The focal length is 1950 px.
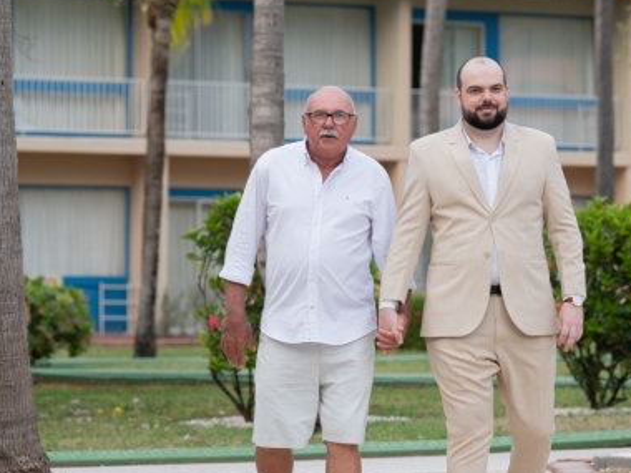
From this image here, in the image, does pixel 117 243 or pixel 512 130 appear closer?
pixel 512 130

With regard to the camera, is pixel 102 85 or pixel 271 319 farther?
pixel 102 85

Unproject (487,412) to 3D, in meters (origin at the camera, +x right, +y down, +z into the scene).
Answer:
(0.68, 0.69, 7.66)

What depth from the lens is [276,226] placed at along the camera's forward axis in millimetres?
7927

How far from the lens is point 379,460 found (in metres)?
13.0

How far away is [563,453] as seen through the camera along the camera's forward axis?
527 inches

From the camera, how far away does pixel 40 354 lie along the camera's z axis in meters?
23.2

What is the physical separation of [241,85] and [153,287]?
661cm

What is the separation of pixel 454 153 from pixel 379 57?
1056 inches

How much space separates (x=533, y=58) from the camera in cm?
3502

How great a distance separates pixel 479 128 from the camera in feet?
25.6

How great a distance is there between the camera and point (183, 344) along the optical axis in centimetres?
3186

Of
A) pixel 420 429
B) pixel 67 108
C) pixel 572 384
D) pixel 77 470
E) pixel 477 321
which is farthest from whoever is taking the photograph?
pixel 67 108

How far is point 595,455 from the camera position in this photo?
13.1 m

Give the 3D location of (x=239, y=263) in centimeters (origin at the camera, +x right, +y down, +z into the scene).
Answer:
(-31, 11, 795)

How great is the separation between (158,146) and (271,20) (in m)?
12.0

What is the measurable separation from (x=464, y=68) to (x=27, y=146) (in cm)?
2487

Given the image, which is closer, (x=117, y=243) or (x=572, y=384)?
(x=572, y=384)

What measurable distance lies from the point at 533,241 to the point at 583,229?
8.68 m

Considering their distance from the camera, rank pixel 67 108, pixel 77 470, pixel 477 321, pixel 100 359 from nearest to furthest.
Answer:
pixel 477 321 → pixel 77 470 → pixel 100 359 → pixel 67 108

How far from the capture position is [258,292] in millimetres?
15127

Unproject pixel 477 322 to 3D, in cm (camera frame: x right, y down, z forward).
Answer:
(63, 34, 762)

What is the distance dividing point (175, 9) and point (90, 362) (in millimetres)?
5040
